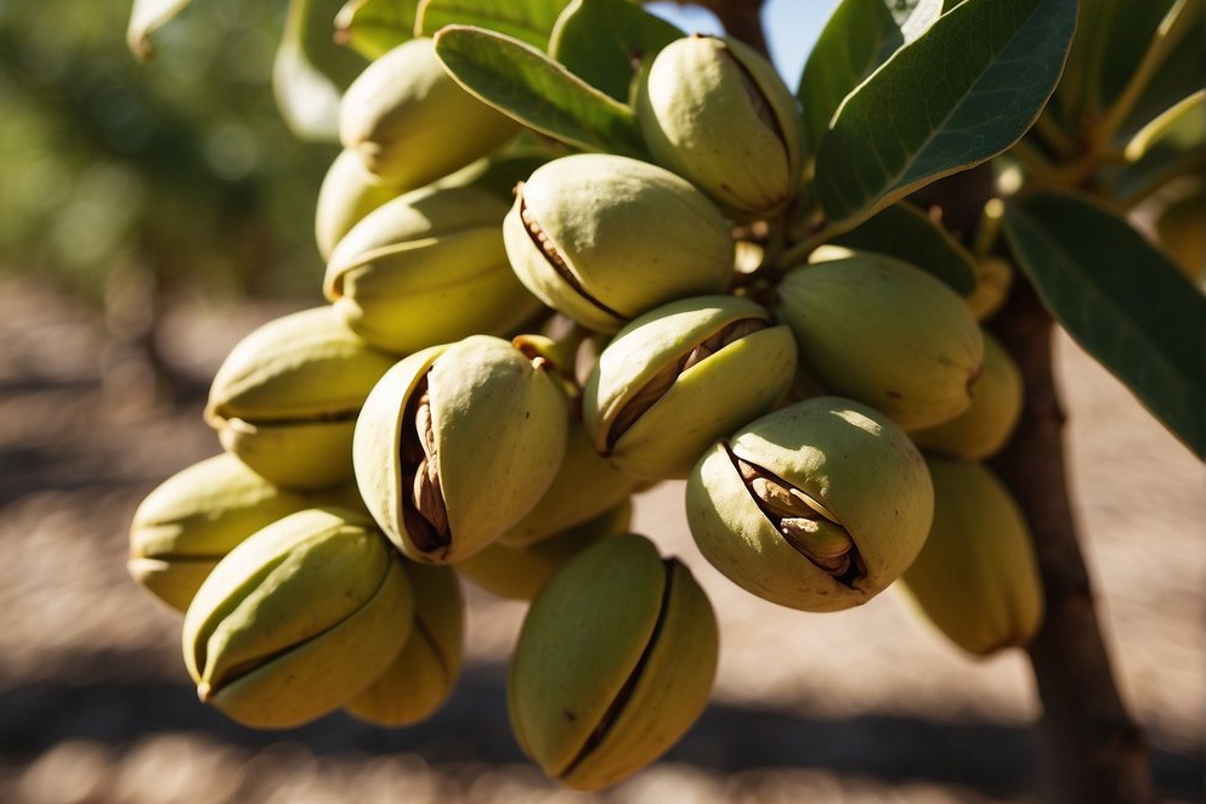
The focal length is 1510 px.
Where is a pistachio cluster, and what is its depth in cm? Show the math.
Pixel: (581, 419)
Edge pixels: (139, 515), (985, 339)
Apparent size = √((985 − 139)² + (515 − 339)²) = 864 px
Actual size ≈ 8.8 cm
Depth = focal length × actual size ÷ apparent size = 1510 × 8.8 ÷ 864 = 15.4 cm
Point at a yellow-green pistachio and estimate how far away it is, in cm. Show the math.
Pixel: (610, 664)
Edge pixels: (562, 782), (657, 551)
Apparent size = √((657 − 562)² + (782 − 551)²) = 250 px
Actual size ≈ 2.5 cm
Depth = focal length × actual size ÷ apparent size = 1510 × 2.5 ÷ 250 = 15.1 cm
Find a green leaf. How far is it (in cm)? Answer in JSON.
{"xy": [949, 94], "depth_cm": 14.6}
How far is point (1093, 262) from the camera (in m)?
0.170
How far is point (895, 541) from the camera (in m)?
0.137
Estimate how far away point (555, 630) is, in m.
0.154
